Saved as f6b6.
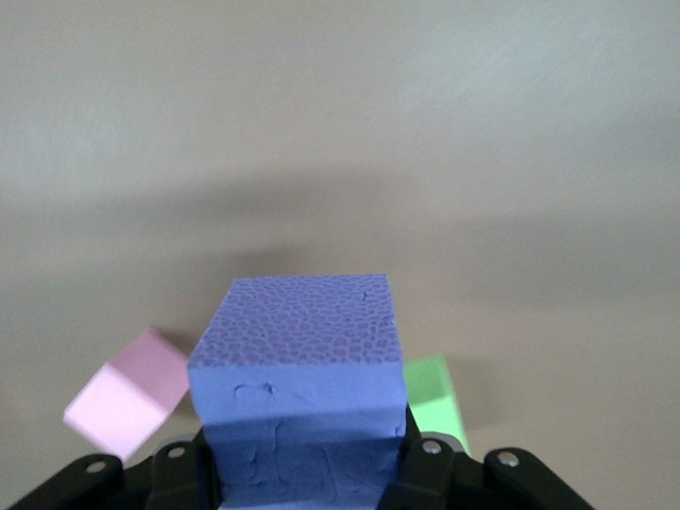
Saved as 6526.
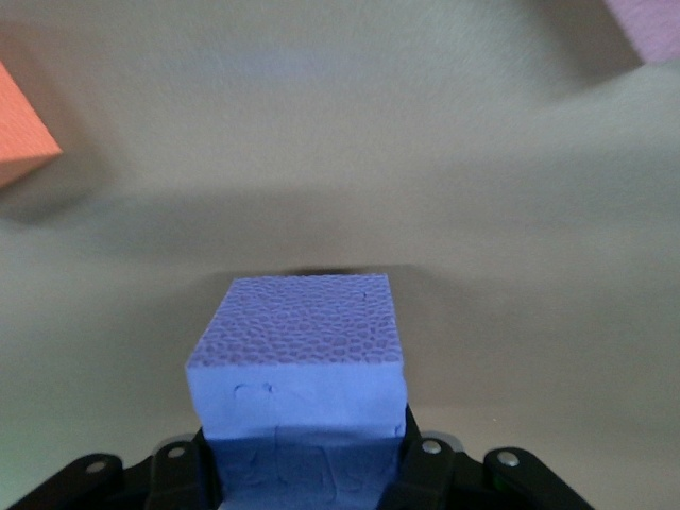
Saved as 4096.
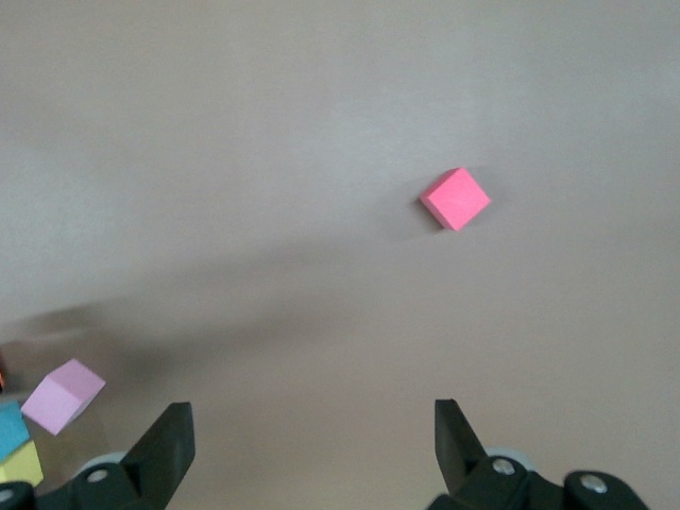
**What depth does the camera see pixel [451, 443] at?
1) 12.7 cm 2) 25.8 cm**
1)

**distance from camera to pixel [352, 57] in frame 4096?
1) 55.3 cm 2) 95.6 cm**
1)

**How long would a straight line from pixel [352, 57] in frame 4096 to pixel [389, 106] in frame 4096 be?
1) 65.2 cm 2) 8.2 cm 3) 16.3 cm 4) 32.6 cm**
2)

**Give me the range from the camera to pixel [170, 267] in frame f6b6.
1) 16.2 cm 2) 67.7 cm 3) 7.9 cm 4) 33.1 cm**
4)

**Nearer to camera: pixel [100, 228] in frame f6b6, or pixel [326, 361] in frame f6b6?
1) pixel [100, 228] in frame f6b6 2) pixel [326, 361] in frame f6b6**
2)

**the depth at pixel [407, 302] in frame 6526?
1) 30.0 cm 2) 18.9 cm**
2)

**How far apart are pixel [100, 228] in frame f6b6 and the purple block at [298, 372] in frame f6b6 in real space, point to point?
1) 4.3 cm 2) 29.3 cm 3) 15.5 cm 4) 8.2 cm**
2)

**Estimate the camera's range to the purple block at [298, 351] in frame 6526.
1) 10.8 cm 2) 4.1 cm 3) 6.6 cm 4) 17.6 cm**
1)

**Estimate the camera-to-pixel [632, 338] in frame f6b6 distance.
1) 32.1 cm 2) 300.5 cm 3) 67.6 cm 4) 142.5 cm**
1)

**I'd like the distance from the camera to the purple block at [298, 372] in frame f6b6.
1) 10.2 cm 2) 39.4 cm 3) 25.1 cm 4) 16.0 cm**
1)

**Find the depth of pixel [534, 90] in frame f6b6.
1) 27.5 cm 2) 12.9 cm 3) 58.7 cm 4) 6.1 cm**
1)

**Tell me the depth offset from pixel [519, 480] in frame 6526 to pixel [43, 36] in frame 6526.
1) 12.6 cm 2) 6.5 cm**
2)

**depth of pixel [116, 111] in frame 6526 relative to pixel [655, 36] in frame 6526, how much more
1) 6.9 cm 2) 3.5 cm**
2)

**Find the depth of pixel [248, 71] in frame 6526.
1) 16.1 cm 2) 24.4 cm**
1)

